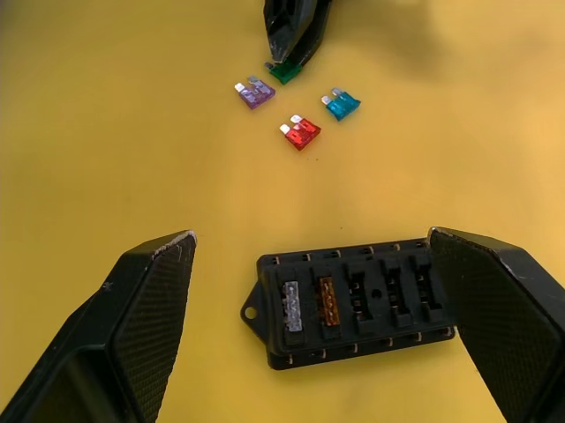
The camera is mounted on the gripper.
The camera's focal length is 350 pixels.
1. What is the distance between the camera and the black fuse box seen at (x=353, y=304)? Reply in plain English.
Close to 148 mm.
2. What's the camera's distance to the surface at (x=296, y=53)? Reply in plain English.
Looks like 207 mm.
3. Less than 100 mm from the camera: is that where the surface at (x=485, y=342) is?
Yes.
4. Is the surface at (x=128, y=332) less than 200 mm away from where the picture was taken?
Yes.
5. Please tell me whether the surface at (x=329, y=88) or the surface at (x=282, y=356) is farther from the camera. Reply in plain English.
Probably the surface at (x=329, y=88).
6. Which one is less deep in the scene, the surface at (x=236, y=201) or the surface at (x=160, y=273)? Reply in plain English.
That's the surface at (x=160, y=273).
